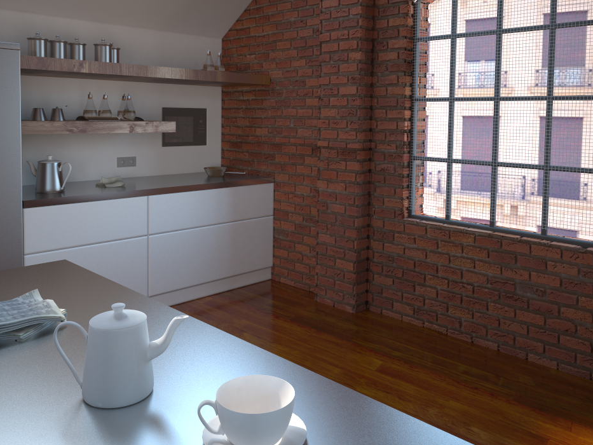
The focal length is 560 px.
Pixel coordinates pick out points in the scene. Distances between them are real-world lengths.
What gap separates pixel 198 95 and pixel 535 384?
11.1 feet

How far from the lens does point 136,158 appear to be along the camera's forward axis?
4524mm

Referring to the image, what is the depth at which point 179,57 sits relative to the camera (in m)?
4.64

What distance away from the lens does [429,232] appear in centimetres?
367

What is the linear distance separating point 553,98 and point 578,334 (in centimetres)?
129

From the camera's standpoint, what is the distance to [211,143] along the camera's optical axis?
5.03 metres

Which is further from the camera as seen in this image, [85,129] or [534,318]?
[85,129]

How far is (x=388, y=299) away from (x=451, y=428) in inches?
55.9

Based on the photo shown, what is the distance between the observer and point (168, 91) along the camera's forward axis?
4625 millimetres

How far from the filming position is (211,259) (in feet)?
14.2

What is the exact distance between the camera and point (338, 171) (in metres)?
3.99

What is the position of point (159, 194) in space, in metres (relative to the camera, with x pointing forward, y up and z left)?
(3.90, 0.20, 0.95)

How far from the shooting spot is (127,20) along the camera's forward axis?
13.8ft

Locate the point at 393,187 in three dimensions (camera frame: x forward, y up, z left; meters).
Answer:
(3.83, 0.24, -0.67)

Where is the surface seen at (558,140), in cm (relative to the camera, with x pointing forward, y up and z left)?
(631, 94, -300)

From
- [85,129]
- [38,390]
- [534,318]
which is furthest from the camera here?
[85,129]

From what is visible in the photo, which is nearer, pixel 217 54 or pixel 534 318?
pixel 534 318

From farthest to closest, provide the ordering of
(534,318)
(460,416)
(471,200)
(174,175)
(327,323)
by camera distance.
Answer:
1. (471,200)
2. (174,175)
3. (327,323)
4. (534,318)
5. (460,416)

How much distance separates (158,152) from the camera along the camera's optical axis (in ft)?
15.3

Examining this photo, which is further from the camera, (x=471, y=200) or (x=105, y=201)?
(x=471, y=200)

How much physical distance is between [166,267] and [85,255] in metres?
0.62

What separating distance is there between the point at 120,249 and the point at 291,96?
1751 mm

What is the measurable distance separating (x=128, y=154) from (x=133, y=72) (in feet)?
3.12
